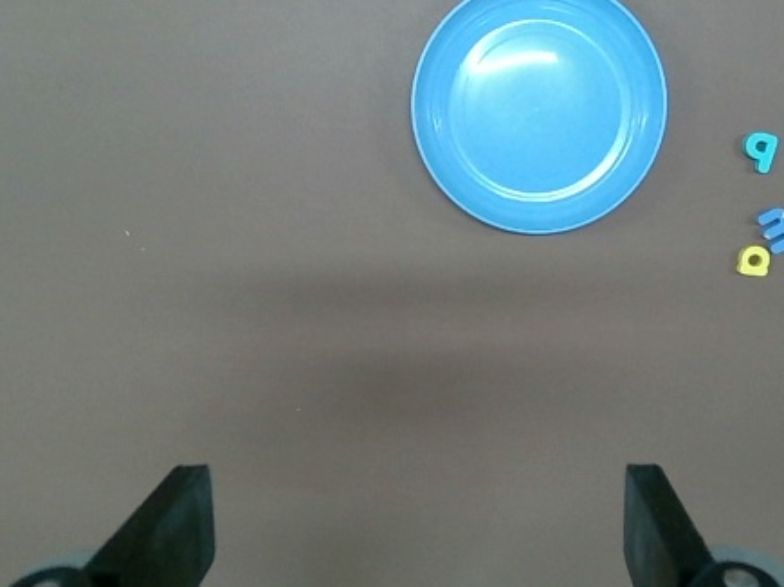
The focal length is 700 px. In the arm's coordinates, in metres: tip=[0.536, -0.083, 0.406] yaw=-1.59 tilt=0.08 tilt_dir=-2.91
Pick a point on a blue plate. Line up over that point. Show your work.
Blue plate: pixel (537, 90)
Going straight down, the gripper lands at: (442, 211)
Error right in the image ≈ 0.077 m
Error up in the image ≈ 0.094 m
Image right, in the arm's axes = (cos(yaw), sin(yaw)) = (cos(-1.59), sin(-1.59)) = (-0.019, -1.000)
Image up, in the arm's axes = (-sin(yaw), cos(yaw)) = (1.000, -0.019)
Move = error right × image right + error up × image up = 0.077 × (-0.019, -1.000) + 0.094 × (1.000, -0.019) = (0.093, -0.079) m
Goal = tip + move = (0.536, -0.083) + (0.093, -0.079) = (0.629, -0.162) m
Length of the move = √(0.093² + (-0.079)²) = 0.122 m
Lined up already (within 0.02 m)? 0.122 ≥ 0.02, so no
